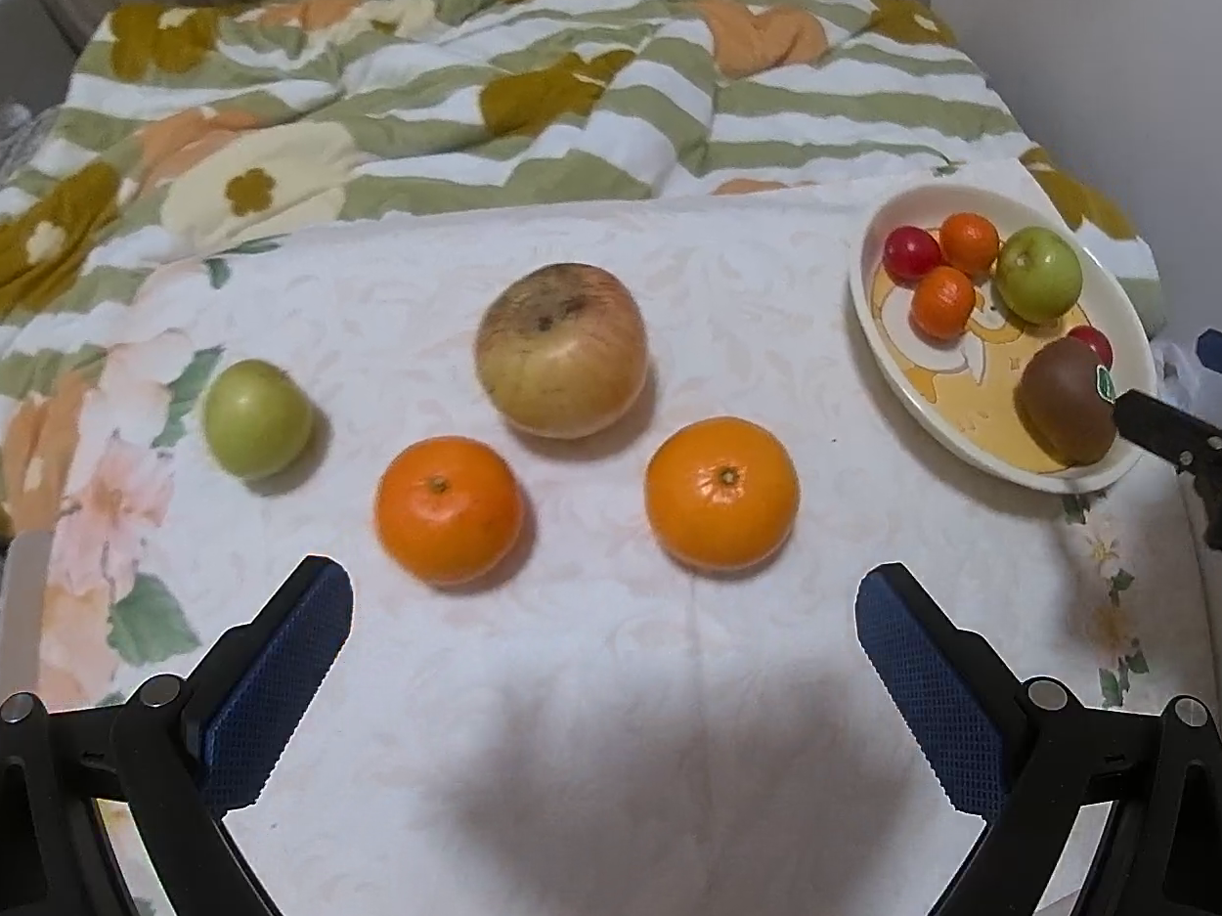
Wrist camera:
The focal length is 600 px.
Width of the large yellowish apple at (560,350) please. That'd be about 2.7 in.
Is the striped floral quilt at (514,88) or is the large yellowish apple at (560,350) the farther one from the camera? My answer is the striped floral quilt.
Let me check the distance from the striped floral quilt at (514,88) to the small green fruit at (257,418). It comes to 22.5 in.
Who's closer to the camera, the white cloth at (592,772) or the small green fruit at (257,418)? The white cloth is closer.
